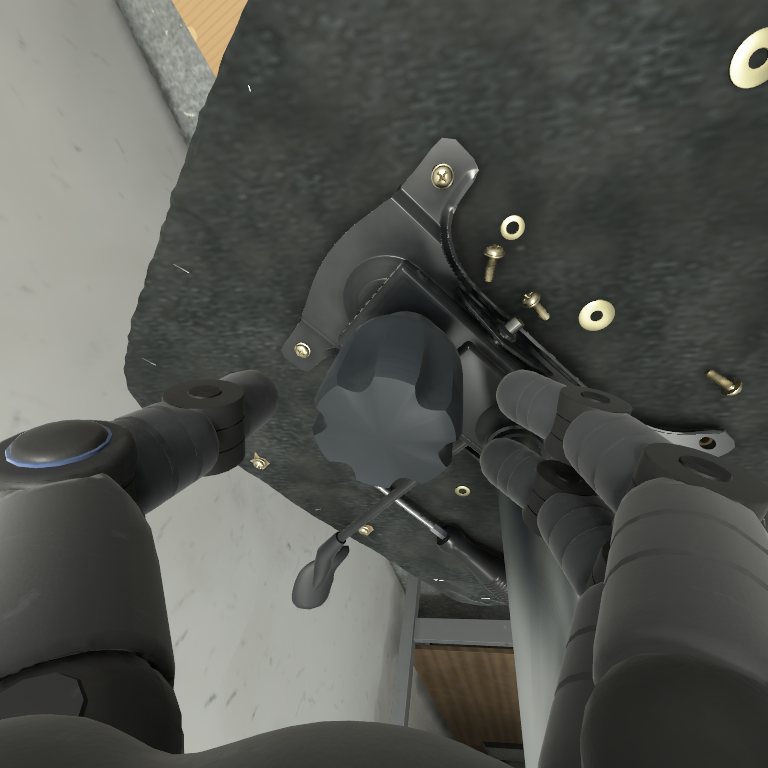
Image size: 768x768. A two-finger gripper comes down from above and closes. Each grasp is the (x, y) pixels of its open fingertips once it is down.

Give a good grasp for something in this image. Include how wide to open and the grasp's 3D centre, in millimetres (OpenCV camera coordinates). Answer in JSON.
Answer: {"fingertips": [[691, 361], [747, 391]], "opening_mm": 46, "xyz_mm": [221, -5, 248]}

